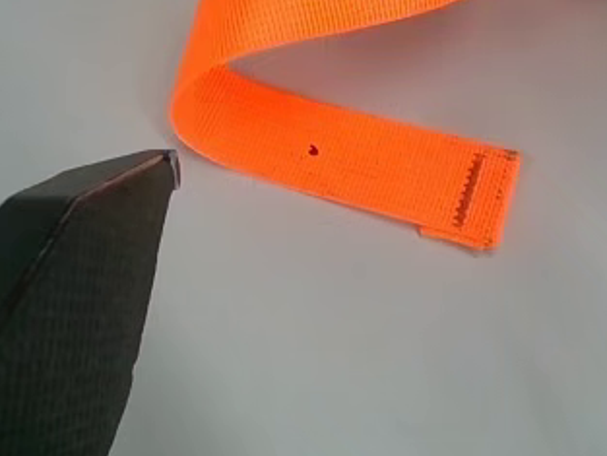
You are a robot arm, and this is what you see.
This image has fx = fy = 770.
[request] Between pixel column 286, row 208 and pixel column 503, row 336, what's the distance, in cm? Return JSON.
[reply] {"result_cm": 6.0}
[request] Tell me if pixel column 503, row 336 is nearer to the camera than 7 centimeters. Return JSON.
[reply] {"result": false}
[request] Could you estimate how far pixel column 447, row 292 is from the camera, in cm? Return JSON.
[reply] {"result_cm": 17.6}
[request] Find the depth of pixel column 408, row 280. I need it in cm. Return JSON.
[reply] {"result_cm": 18.0}
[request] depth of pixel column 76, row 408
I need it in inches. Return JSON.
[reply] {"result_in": 3.0}
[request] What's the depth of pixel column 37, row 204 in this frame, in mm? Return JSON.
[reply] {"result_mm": 76}
